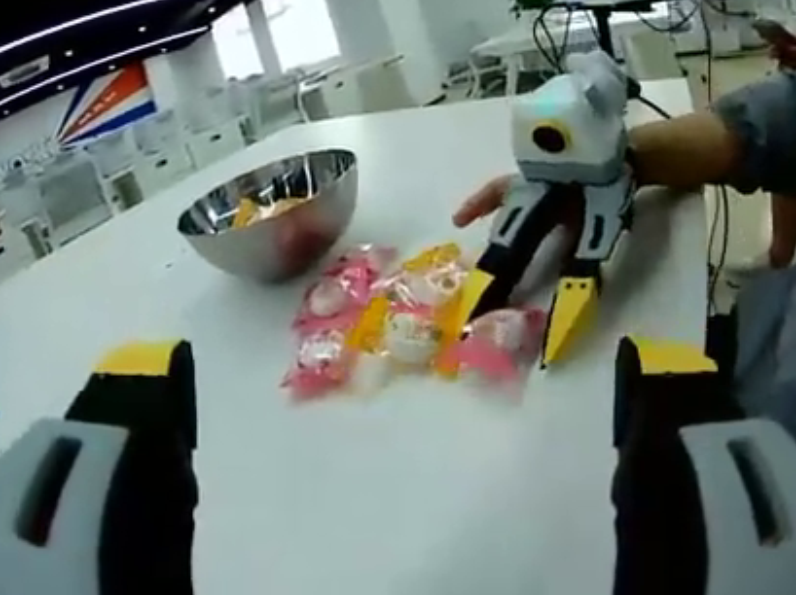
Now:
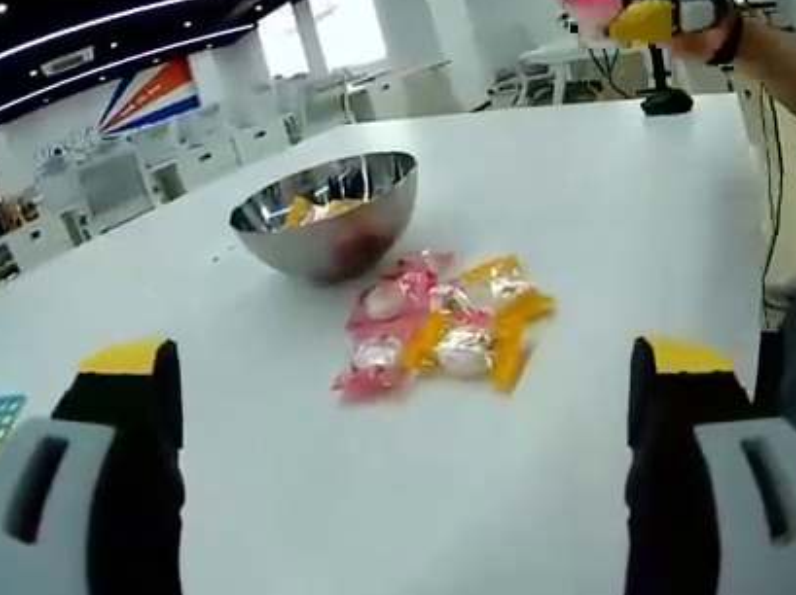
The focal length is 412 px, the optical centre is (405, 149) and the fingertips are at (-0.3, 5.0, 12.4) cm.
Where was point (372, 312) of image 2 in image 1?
[316, 309]
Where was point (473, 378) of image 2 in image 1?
[416, 370]
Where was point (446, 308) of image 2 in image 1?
[388, 300]
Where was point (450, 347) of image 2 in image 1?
[392, 339]
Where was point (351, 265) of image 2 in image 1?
[294, 263]
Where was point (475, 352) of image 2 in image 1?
[417, 344]
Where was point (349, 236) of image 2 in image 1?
[292, 234]
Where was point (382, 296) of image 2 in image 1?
[325, 292]
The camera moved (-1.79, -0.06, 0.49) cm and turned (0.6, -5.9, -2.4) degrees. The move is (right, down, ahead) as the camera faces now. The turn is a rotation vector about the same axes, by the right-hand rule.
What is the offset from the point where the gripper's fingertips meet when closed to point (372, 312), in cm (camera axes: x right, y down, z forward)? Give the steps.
Match in image 1: (316, 309)
Lens distortion: too large to triangulate
Depth by eye ≈ 30.8 cm
Right of the camera ≈ -2.7 cm
Down from the camera ≈ 13.0 cm
Offset = (right, down, depth) - fingertips = (-2.7, 13.0, 30.8) - (-0.3, 5.0, 12.4) = (-2.4, 8.0, 18.4) cm
Would the fingertips close on that exact spot? no
